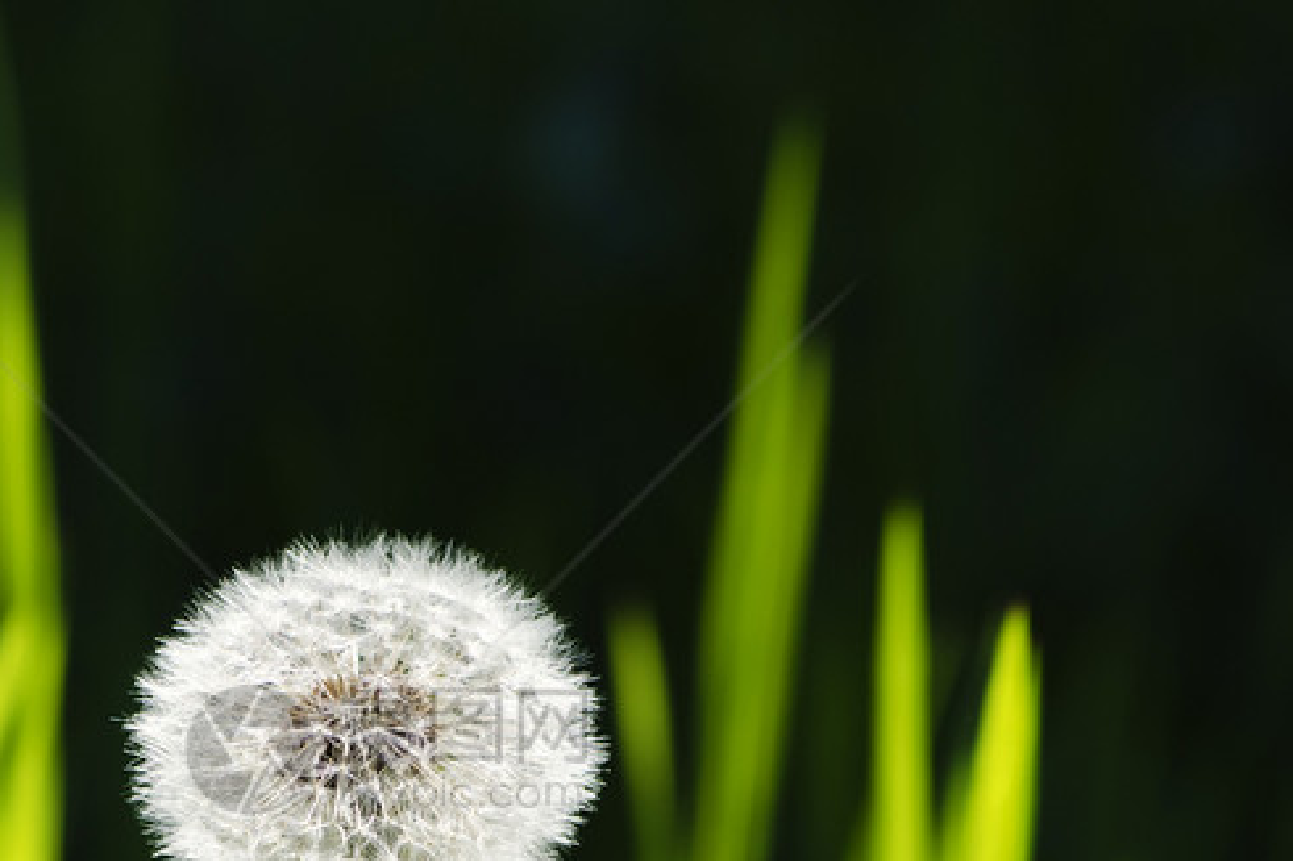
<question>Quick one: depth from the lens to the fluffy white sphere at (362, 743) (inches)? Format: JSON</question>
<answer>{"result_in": 11}</answer>
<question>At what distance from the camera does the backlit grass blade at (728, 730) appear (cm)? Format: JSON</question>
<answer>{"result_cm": 38}</answer>
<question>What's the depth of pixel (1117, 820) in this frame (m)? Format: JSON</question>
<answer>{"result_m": 0.50}</answer>
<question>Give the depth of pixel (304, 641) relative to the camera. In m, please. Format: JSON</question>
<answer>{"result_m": 0.29}</answer>
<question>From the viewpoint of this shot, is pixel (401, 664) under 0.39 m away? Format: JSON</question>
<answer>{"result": true}</answer>
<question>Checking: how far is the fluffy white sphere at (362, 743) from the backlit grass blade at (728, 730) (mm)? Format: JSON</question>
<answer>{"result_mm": 105}</answer>
